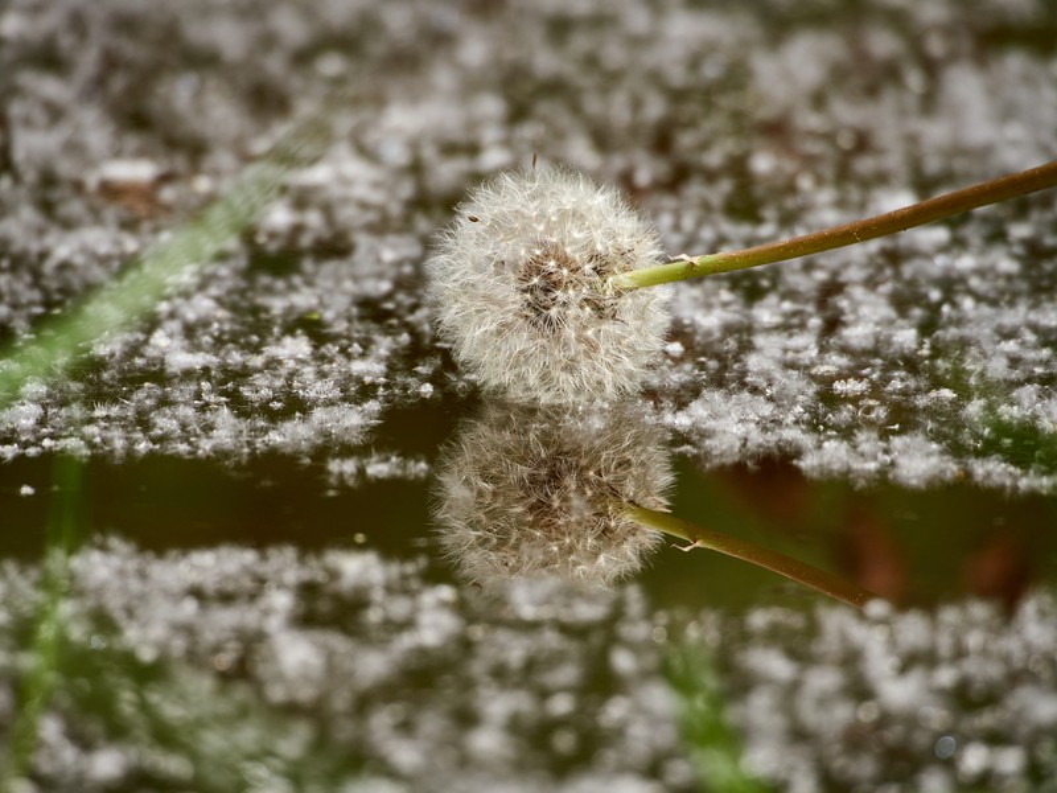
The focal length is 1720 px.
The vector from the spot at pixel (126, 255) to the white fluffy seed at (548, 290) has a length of 9.9 centimetres.
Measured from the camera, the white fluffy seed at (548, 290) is 29.8 centimetres away.
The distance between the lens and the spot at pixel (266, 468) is 28.6 centimetres.
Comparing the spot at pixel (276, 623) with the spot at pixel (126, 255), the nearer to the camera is the spot at pixel (276, 623).
